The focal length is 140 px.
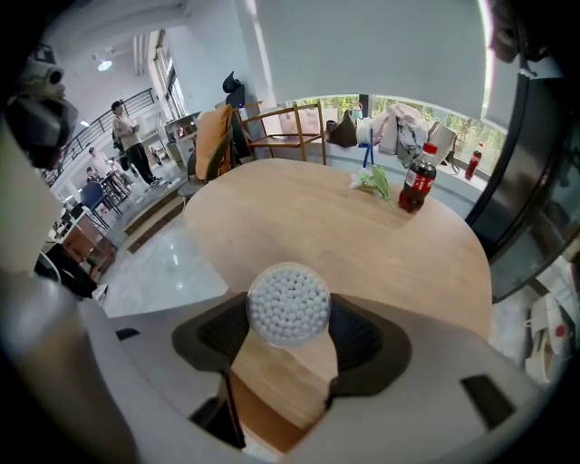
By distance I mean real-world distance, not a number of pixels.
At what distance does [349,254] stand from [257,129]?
4.937 ft

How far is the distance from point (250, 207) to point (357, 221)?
0.289 m

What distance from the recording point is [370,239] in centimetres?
25.4

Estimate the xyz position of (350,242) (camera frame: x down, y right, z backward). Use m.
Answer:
(0.027, 0.119, -0.259)

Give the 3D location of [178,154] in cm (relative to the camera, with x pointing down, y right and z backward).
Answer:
(-142.0, -215.1, -196.9)

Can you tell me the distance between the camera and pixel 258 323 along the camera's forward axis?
3.30 inches

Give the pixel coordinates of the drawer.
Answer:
[277, 384]

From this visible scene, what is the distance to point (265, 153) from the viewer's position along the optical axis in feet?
4.682

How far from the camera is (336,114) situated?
1001 mm

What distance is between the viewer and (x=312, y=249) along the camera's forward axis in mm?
262

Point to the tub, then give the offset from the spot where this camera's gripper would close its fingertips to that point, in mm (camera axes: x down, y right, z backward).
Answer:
(287, 304), offset (-1, 5, 19)

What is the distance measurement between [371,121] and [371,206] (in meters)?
0.870

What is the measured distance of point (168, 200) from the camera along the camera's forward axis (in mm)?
1391

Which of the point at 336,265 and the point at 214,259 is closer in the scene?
the point at 336,265

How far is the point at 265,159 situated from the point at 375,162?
0.749 metres

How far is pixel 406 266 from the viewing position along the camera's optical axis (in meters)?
0.202

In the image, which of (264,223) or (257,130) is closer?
(264,223)

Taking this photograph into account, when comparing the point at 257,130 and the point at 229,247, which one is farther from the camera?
the point at 257,130

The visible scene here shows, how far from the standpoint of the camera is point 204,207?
1.453 ft
